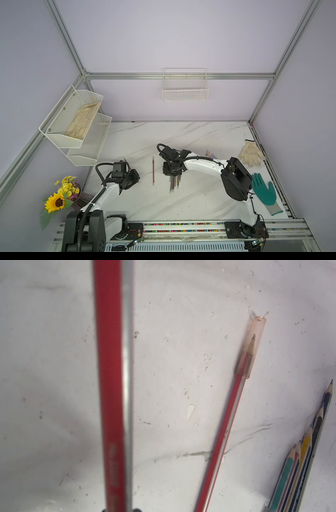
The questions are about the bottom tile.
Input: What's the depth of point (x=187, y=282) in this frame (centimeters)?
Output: 14.7
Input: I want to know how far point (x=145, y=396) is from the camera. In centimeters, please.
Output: 12.8
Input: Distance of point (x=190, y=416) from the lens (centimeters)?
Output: 15.5
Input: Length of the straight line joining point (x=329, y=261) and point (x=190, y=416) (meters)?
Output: 0.255
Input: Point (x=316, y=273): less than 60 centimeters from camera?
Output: Yep
